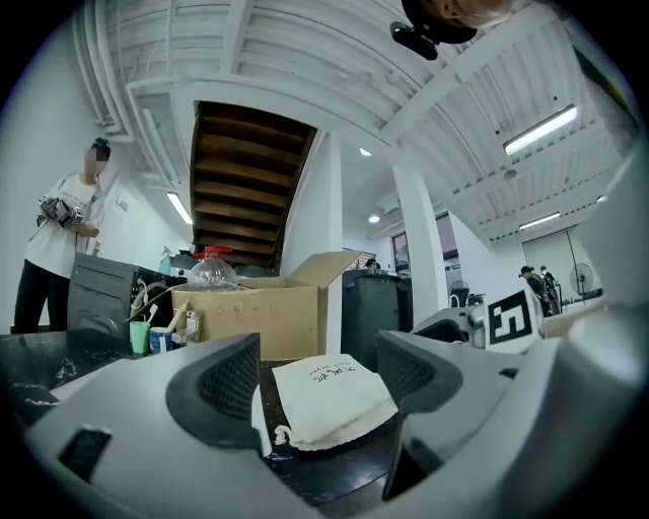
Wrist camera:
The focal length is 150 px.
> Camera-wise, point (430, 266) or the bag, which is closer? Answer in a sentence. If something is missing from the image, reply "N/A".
In this photo, of point (430, 266) and the bag, the one closer to the camera is the bag.
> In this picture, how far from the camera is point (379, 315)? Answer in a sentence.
The estimated depth of point (379, 315) from the camera is 1.10 m.
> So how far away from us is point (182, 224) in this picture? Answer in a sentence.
The distance from the camera to point (182, 224) is 3.13 m.
